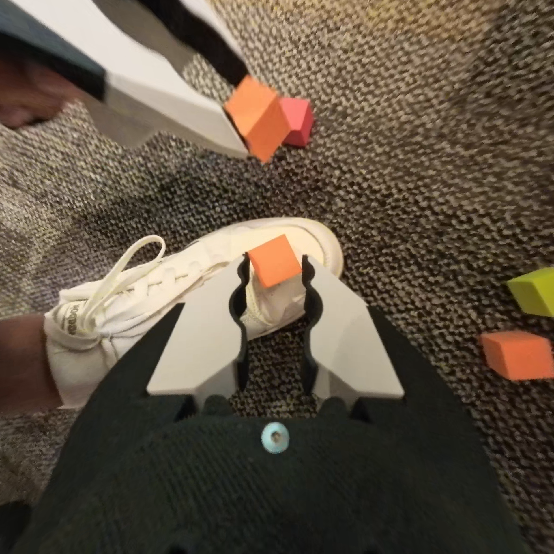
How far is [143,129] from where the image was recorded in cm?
11.5

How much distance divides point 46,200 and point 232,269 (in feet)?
1.153

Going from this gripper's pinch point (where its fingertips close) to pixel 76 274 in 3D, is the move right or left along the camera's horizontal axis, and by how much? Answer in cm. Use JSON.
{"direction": "left", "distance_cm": 25.1}

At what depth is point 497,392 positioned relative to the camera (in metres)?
0.178

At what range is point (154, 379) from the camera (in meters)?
0.065

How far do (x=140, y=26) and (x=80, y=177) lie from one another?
0.251 m

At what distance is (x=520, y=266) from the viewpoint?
0.175 m

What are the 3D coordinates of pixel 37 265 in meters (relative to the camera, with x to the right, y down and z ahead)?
(-0.318, -0.015, 0.308)

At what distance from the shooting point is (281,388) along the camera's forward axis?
0.223 m

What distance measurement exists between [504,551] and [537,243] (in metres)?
0.217

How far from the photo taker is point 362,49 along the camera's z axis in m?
0.205

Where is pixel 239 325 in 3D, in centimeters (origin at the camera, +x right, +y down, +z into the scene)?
(-1.3, 1.7, 8.3)

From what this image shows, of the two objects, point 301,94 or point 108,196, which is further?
point 108,196

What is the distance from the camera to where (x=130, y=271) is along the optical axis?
0.555 feet

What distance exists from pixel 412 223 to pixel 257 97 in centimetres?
15.2

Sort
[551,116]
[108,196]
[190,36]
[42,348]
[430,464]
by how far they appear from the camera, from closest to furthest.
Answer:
[430,464]
[190,36]
[42,348]
[551,116]
[108,196]

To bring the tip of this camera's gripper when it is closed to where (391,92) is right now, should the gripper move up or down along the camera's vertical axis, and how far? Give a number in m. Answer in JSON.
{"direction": "up", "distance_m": 0.143}

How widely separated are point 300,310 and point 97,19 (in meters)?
0.174

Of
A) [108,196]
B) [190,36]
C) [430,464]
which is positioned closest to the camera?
[430,464]

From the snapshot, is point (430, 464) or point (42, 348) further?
point (42, 348)

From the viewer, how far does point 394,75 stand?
0.650ft

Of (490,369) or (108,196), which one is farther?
(108,196)

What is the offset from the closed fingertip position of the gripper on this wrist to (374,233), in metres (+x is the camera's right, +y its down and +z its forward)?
(0.084, -0.024, 0.050)

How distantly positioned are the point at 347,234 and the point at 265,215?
81mm

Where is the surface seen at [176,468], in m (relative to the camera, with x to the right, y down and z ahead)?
(-0.020, 0.037, 0.045)

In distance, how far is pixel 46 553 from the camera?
1.46 inches

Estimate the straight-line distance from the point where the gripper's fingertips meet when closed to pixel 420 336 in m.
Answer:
0.140
